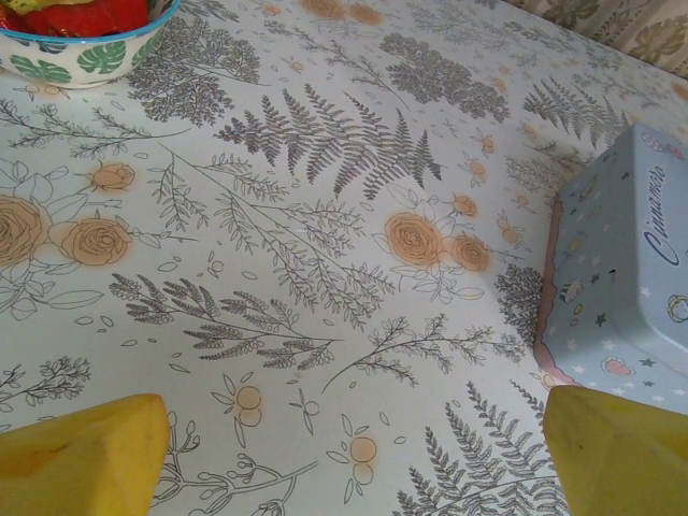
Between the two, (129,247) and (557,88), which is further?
(557,88)

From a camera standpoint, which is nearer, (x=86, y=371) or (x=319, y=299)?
(x=86, y=371)

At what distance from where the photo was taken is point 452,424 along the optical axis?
0.214 meters

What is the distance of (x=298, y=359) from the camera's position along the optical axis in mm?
204

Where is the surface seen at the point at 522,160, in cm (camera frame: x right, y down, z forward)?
(14.7, -8.2, 34.9)

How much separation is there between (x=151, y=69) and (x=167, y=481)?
0.236m

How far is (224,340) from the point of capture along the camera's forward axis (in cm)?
19.7

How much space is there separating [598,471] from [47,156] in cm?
25.8

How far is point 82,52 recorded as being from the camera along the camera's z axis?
19.3 centimetres

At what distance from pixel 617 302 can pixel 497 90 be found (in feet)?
0.847

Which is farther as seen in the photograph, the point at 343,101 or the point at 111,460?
the point at 343,101

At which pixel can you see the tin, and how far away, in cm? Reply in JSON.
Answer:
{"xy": [634, 278], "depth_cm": 20.3}

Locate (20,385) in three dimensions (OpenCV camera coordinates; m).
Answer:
(-0.128, 0.050, 0.162)

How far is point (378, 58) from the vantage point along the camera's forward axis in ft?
1.157

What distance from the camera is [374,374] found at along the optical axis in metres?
0.213

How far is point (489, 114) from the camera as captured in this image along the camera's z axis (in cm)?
36.7

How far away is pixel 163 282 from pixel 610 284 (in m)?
0.227

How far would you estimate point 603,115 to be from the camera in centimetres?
44.1
